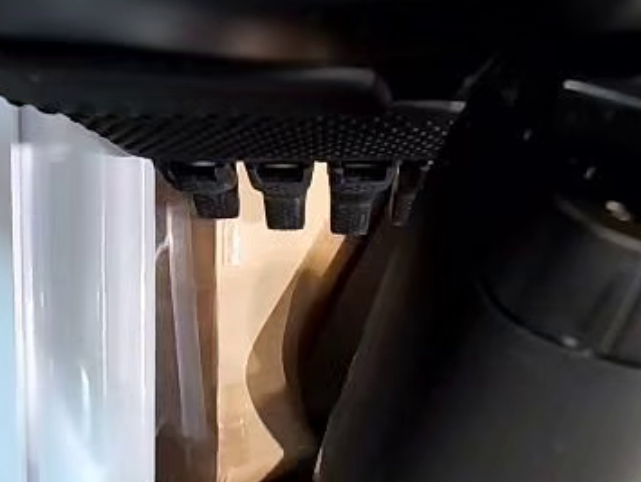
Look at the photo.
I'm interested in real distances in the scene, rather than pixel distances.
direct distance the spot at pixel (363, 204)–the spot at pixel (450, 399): 0.086 m.
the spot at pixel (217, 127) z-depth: 0.081 m.
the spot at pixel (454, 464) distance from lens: 0.064 m.
